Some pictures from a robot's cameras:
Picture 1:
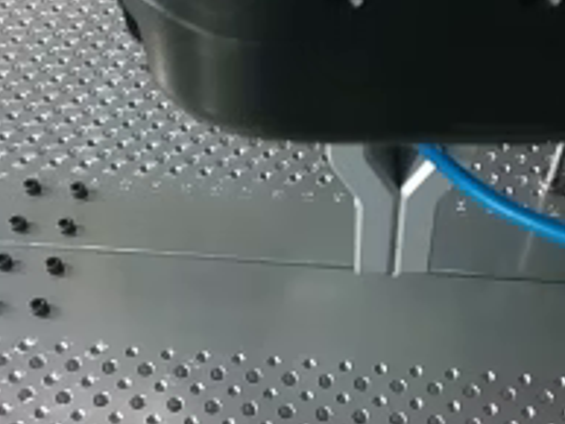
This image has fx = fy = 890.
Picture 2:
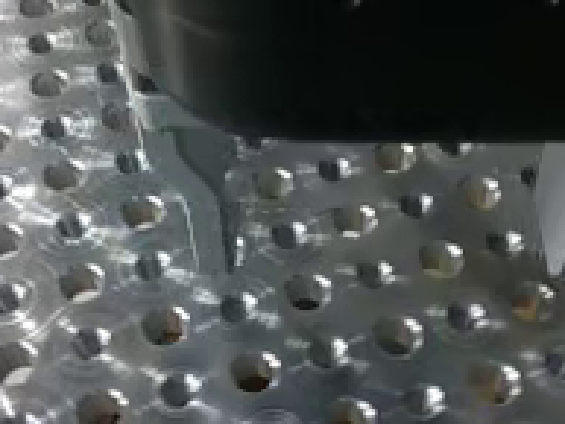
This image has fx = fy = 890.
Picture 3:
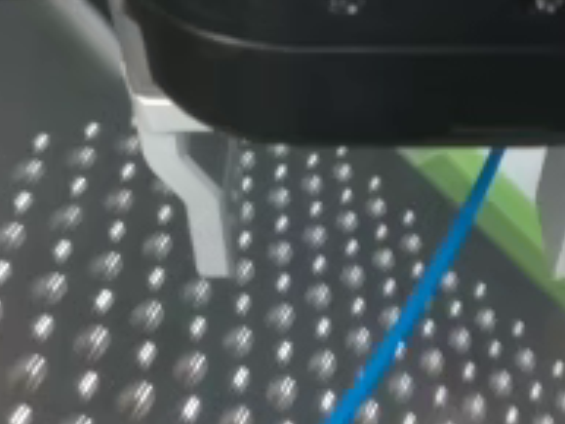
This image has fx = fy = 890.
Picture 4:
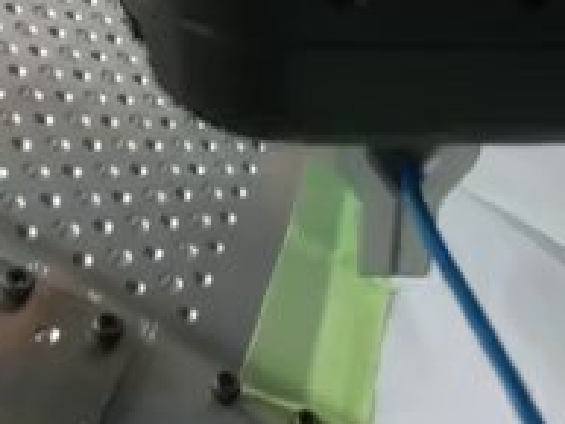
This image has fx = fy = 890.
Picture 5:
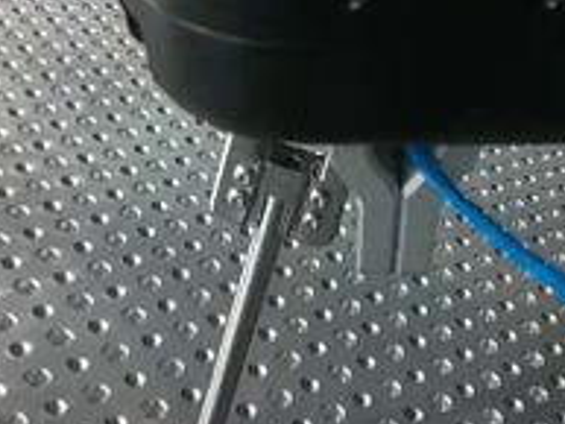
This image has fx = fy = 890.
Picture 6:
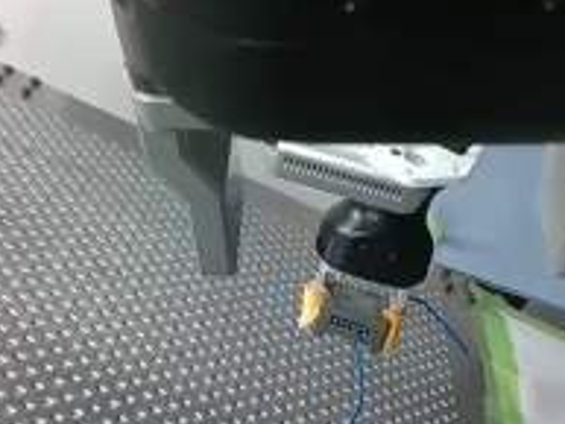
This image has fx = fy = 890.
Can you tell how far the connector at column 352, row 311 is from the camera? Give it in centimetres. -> about 56.8 centimeters
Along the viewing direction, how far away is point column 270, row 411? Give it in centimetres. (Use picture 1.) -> about 47.9 centimeters
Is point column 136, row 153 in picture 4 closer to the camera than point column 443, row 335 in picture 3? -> nope
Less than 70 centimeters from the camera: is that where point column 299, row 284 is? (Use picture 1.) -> yep
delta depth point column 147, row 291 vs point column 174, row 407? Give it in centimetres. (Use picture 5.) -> about 4.7 centimeters
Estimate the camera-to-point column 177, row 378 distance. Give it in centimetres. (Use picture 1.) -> about 49.3 centimeters
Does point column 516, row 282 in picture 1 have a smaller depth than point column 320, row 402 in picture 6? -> yep
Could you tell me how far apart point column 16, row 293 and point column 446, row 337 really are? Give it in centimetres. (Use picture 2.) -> about 8.5 centimeters
